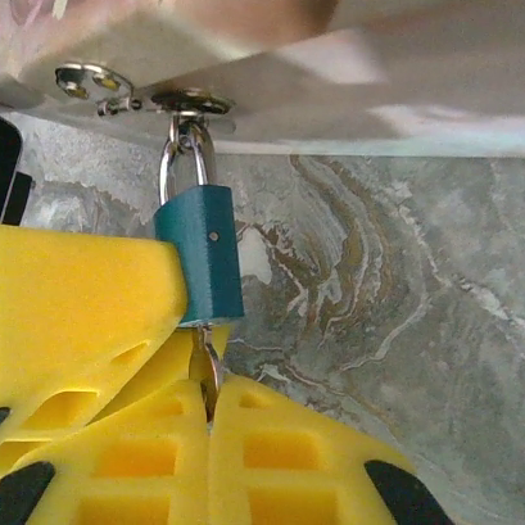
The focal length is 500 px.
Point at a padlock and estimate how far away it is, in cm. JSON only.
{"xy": [194, 220], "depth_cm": 9.2}
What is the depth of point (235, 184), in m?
0.179
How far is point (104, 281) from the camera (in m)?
0.087
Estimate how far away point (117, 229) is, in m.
0.253
